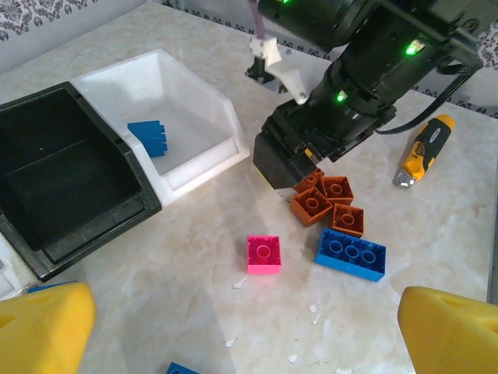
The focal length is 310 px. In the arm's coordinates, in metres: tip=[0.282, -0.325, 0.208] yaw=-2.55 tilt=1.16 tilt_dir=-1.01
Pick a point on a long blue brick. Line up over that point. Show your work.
Long blue brick: at (350, 253)
Spot straight below the gripper: below the image
Offset right in the image ≈ 0.117 m
Offset up in the image ≈ 0.114 m
Image right, in the arm's axes = (cos(yaw), sin(yaw)) = (cos(-2.55), sin(-2.55)) = (-0.830, -0.558)
Image up, in the arm's axes = (-sin(yaw), cos(yaw)) = (0.558, -0.830)
Move = offset right × image right + offset up × image up = 0.117 × (-0.830, -0.558) + 0.114 × (0.558, -0.830) = (-0.033, -0.160) m
Goal = tip + move = (0.282, -0.325) + (-0.033, -0.160) = (0.249, -0.485) m
Distance to move = √((-0.033)² + (-0.160)²) = 0.163 m
Lined up before the move (within 0.02 m)? 0.163 ≥ 0.02, so no
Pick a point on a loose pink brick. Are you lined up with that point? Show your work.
Loose pink brick: at (263, 254)
Spot straight below the gripper: below the image
Offset right in the image ≈ 0.030 m
Offset up in the image ≈ 0.110 m
Image right, in the arm's axes = (cos(yaw), sin(yaw)) = (cos(-2.55), sin(-2.55)) = (-0.830, -0.558)
Image up, in the arm's axes = (-sin(yaw), cos(yaw)) = (0.558, -0.830)
Move = offset right × image right + offset up × image up = 0.030 × (-0.830, -0.558) + 0.110 × (0.558, -0.830) = (0.036, -0.108) m
Goal = tip + move = (0.282, -0.325) + (0.036, -0.108) = (0.318, -0.433) m
Distance to move = √(0.036² + (-0.108)²) = 0.114 m
Lined up (within 0.02 m)? 0.114 ≥ 0.02, so no
